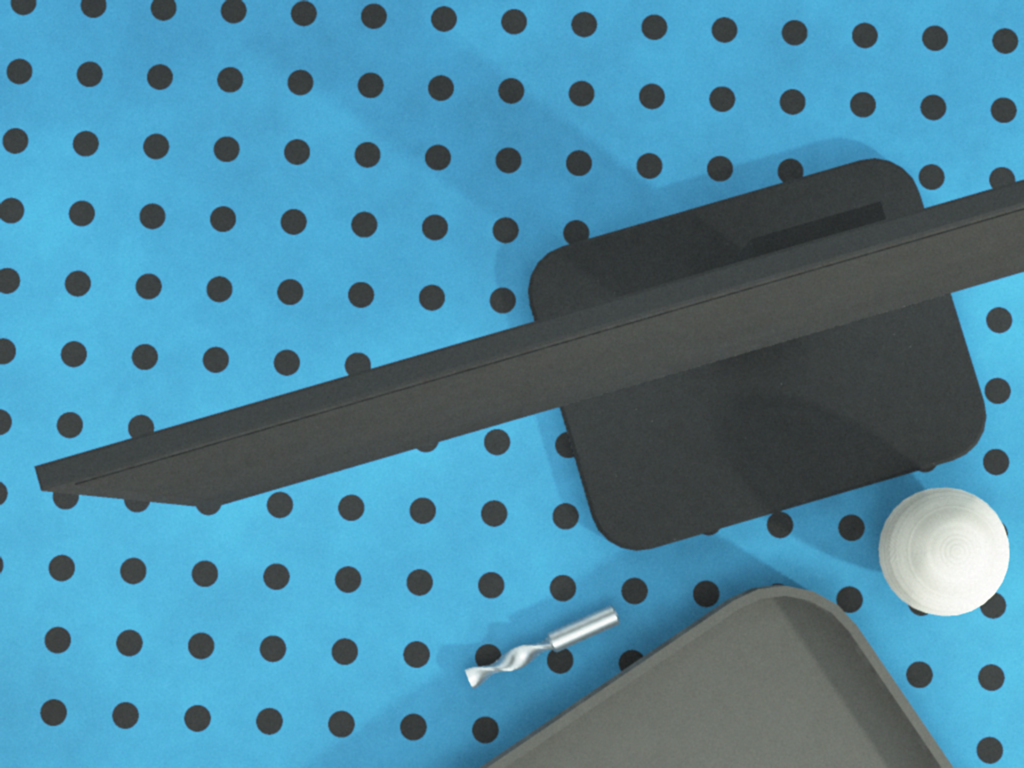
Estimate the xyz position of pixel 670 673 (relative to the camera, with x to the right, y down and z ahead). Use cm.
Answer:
(8.5, 15.5, 108.4)

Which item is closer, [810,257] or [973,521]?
[810,257]

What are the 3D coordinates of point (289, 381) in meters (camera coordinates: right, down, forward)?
(-0.121, -0.001, 1.099)

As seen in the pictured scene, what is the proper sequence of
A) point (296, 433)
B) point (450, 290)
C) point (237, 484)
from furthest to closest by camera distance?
1. point (450, 290)
2. point (237, 484)
3. point (296, 433)

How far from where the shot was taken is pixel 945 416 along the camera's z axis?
108.7cm

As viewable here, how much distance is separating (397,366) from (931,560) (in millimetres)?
480

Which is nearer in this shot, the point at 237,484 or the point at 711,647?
the point at 237,484

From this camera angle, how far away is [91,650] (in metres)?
1.088

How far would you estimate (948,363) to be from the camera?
109.0cm

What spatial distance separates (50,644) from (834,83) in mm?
523

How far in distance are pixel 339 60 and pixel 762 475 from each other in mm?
323

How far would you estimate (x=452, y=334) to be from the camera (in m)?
1.101

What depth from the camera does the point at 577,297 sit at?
43.00 inches

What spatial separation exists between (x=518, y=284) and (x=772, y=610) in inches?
8.77

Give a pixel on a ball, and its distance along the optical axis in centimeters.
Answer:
(943, 551), 102.6 centimeters

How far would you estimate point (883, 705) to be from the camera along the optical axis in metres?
1.083

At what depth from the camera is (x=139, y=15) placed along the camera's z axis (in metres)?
1.114

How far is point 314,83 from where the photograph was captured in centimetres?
111.1
